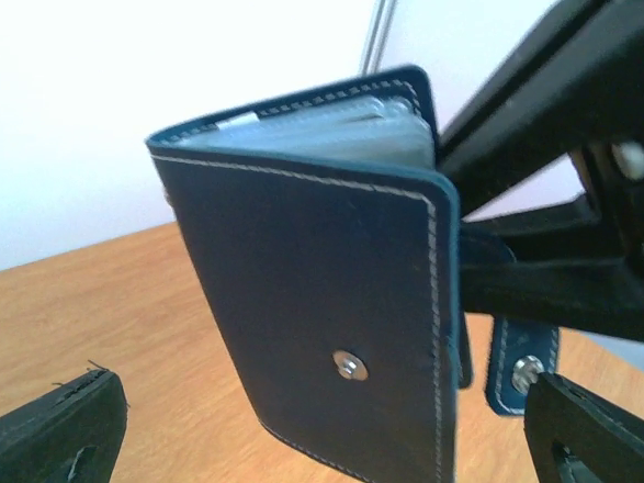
(1) Which is farther away in this picture, point (494, 433) or point (362, 416)?
Solution: point (494, 433)
(2) Who's closer to the camera, point (520, 253) or point (239, 92)?
Solution: point (520, 253)
(3) Distance of point (258, 37) from camera < 0.8 meters?
Solution: yes
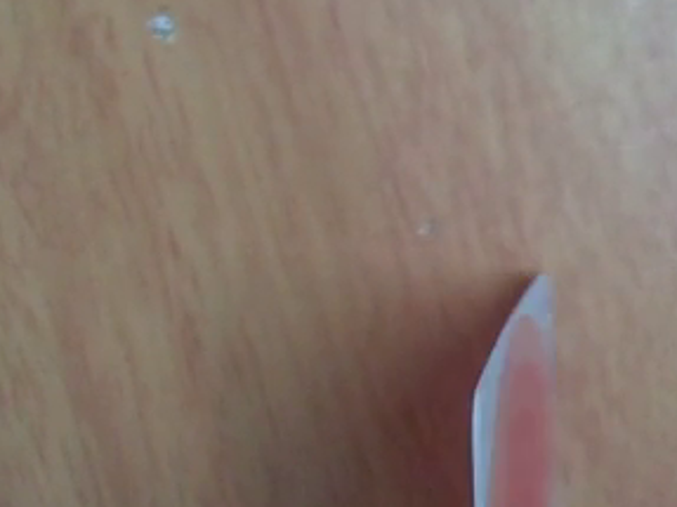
(4) Distance of point (126, 109) from camera < 0.2 meters?
Solution: yes
